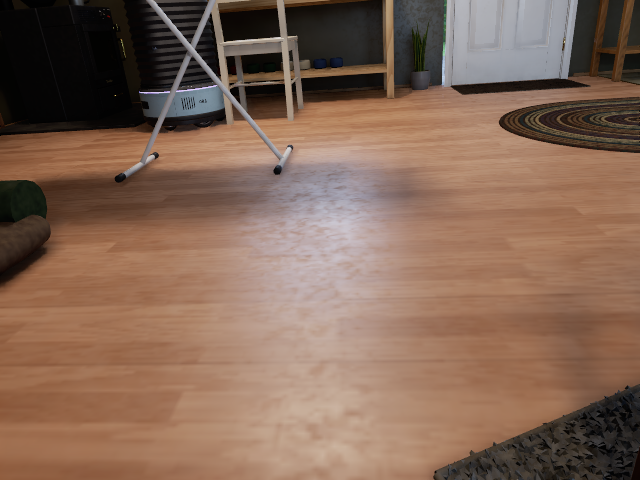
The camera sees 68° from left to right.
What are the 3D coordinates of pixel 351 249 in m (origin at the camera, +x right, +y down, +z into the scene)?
(0.076, 0.023, 1.152)

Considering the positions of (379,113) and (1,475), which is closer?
(1,475)

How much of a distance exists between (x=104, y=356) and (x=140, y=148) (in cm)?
180.5

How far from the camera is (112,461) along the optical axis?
620mm

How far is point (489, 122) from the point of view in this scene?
2381mm

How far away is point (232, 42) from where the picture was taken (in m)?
2.709

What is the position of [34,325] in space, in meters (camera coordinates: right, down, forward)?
(-0.562, 0.168, 0.939)

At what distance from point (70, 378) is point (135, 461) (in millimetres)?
244

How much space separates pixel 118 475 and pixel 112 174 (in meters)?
1.611

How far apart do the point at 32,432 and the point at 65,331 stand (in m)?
0.266

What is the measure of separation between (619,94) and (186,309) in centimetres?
296.5

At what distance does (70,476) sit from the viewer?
23.73 inches

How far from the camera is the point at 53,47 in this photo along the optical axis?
3137 mm

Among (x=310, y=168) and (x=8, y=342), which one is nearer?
(x=8, y=342)

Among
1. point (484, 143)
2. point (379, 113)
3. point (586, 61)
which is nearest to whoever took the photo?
point (484, 143)

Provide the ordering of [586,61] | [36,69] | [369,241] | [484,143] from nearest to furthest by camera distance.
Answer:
[369,241], [484,143], [36,69], [586,61]

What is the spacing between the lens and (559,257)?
3.408 feet

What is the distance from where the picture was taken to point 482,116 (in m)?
2.534

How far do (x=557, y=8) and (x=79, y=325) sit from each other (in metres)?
3.815

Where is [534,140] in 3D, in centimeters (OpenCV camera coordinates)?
(89.3, -41.4, 198.7)

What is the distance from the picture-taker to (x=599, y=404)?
63.5 cm

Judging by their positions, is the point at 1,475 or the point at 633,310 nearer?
the point at 1,475

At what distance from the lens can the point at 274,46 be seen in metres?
2.711
